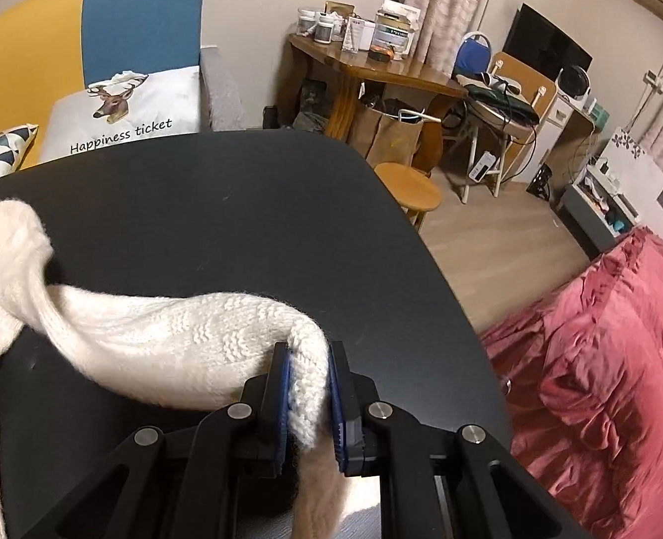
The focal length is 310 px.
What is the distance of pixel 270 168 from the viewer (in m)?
0.37

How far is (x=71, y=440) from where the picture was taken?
0.13 meters

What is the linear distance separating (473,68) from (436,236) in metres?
0.93

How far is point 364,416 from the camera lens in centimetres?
7.8

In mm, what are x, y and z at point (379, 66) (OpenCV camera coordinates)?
(162, -624, 788)

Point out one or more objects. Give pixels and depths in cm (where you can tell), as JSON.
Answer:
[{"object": "black table", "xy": [231, 200], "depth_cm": 31.9}, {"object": "red blanket", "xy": [609, 370]}, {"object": "round wooden stool", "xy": [410, 190], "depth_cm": 95.7}, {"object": "cluttered wooden desk", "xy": [375, 71], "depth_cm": 74.3}, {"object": "deer-print cushion", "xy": [126, 106], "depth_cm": 55.6}]

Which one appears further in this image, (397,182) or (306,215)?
(397,182)

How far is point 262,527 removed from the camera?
0.14 meters

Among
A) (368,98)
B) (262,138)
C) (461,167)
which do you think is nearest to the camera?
(262,138)

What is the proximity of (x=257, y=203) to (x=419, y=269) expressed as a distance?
19.1cm

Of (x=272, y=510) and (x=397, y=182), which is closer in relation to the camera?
(x=272, y=510)

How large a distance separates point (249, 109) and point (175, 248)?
3.952 ft

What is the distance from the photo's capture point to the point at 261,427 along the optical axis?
72mm

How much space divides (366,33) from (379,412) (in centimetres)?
115.2

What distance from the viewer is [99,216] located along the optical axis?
265 millimetres

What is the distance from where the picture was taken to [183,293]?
23.8 cm

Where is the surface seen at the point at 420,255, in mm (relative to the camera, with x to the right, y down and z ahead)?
(101, -16, 336)

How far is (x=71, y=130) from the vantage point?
1.640 ft
